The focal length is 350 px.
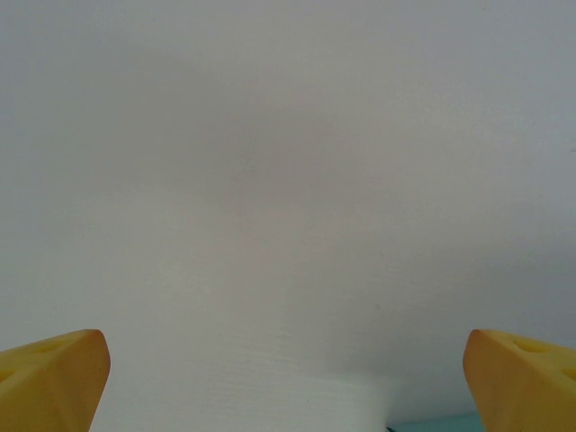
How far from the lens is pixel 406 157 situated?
0.876ft

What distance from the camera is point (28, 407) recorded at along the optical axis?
6.6cm

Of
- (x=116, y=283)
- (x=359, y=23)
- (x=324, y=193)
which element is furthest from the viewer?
(x=359, y=23)

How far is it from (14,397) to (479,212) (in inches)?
11.16

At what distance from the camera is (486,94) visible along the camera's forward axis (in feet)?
0.94

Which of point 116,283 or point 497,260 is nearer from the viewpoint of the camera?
point 116,283

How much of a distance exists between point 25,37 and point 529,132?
1.286 feet

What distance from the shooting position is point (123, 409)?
211 millimetres

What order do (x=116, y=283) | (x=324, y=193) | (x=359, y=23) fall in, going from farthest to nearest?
1. (x=359, y=23)
2. (x=324, y=193)
3. (x=116, y=283)

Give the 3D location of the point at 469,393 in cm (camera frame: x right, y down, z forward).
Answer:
(12.5, 12.0, 23.7)

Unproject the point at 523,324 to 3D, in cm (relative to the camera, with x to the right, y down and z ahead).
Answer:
(17.2, 7.8, 25.1)

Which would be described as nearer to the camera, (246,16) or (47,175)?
(47,175)

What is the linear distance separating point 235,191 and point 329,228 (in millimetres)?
71

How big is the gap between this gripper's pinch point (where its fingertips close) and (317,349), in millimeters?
150

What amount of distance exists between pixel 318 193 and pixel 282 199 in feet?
0.09

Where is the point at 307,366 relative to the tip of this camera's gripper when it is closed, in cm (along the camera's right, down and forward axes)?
(1.3, 6.3, 13.6)

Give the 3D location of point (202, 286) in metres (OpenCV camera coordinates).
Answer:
(-0.054, 0.046, 0.231)

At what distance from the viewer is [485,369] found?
85mm

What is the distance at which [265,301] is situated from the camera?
0.23m

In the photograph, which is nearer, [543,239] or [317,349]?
[317,349]

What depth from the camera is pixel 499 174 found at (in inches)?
10.77

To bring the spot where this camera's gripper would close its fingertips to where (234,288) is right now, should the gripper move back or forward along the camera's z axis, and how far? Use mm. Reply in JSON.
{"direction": "forward", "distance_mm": 140}

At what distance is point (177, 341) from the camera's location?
22.3cm

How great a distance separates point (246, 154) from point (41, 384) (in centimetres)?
20.0

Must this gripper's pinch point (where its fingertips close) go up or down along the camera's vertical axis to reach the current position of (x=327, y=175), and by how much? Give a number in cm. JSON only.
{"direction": "up", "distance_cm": 6.4}

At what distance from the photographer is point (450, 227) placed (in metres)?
0.26

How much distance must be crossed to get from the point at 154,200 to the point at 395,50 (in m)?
0.22
